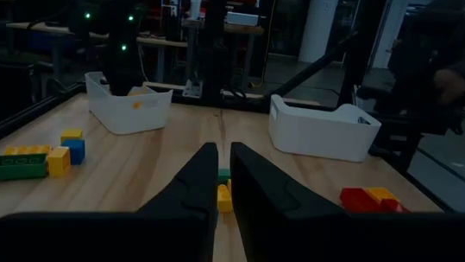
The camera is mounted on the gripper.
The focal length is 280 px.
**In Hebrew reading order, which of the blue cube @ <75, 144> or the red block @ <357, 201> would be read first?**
the red block

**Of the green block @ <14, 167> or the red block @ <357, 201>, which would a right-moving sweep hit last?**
the red block

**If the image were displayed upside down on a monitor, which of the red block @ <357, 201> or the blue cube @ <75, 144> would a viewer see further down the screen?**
the blue cube

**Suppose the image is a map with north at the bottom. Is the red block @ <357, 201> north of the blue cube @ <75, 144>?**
yes

